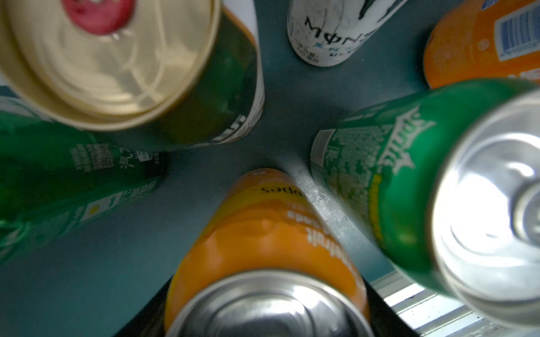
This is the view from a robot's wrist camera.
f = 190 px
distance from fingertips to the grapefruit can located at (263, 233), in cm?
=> Close to 5.0 cm.
